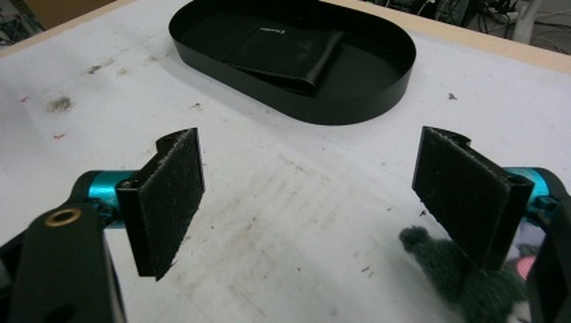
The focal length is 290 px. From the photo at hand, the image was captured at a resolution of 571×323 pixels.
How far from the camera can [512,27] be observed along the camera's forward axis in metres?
1.466

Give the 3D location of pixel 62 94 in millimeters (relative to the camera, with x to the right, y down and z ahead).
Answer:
(-253, -75, 330)

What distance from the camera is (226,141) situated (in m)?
0.259

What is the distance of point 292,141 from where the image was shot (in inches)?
9.91

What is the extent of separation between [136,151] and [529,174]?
27.1cm

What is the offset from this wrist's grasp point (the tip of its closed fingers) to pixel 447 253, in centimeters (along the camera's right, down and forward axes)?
(7.8, 4.3, 4.3)

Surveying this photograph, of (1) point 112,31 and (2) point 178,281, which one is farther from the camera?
(1) point 112,31

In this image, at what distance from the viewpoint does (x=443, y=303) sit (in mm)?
163

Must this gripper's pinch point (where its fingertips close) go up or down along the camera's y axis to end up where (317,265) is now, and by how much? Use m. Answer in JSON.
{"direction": "down", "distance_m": 0.059}

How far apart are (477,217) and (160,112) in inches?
11.20

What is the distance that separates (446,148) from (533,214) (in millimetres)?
29

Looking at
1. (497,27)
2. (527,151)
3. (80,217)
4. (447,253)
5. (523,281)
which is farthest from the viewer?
(497,27)

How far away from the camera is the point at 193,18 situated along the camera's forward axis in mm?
392

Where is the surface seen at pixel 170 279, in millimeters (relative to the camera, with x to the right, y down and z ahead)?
(-74, 76, 187)

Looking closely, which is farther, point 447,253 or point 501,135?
point 501,135

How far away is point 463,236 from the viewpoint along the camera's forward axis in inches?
3.47

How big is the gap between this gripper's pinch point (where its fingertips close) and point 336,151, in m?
0.134

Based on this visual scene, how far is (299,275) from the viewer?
0.181 meters

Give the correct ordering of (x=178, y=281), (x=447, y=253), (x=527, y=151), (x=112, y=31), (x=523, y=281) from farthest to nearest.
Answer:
1. (x=112, y=31)
2. (x=527, y=151)
3. (x=178, y=281)
4. (x=447, y=253)
5. (x=523, y=281)

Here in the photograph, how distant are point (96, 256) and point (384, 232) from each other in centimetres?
17.4

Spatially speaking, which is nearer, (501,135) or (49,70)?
(501,135)

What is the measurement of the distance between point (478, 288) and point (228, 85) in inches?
10.62

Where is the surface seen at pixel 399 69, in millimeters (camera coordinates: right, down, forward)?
(115, -93, 294)

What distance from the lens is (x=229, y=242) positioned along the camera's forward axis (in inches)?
7.82

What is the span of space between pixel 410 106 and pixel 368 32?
0.374 feet

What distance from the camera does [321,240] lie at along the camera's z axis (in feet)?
0.636

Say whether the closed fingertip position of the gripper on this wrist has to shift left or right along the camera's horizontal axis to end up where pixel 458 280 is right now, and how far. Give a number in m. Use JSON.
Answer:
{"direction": "right", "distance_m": 0.078}
